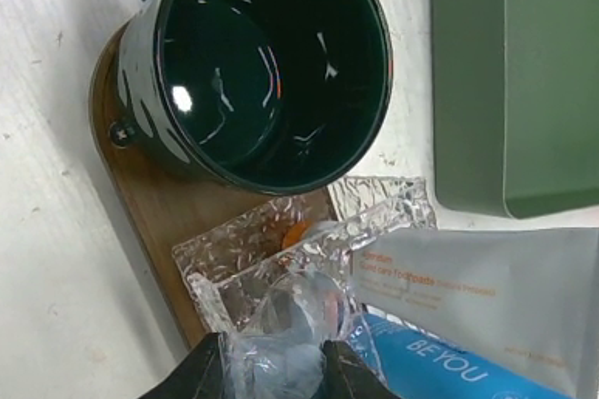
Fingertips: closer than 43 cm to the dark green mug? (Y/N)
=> Y.
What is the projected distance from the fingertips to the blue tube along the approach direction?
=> 2.8 cm.
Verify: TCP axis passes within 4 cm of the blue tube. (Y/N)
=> N.
